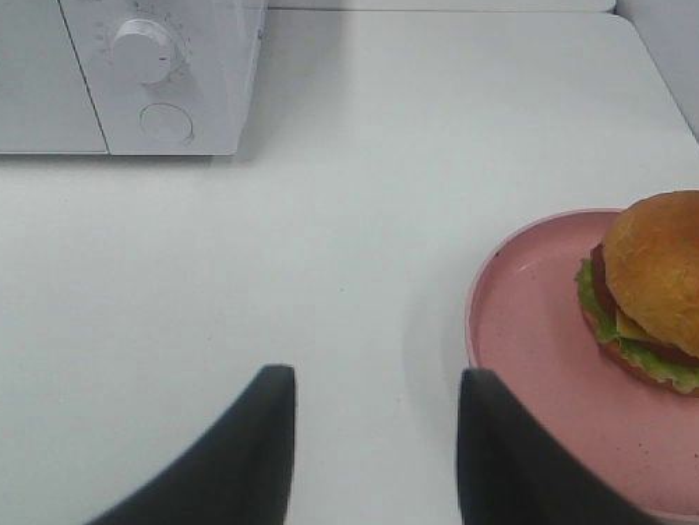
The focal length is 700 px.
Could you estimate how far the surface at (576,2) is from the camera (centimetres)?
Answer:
65.5 centimetres
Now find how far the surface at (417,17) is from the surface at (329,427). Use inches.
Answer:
16.7 inches
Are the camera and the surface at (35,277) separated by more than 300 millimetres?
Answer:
yes
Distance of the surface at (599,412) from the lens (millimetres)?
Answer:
377 millimetres
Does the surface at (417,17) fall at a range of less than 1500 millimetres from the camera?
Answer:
yes
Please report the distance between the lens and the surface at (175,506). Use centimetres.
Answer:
7.8 centimetres
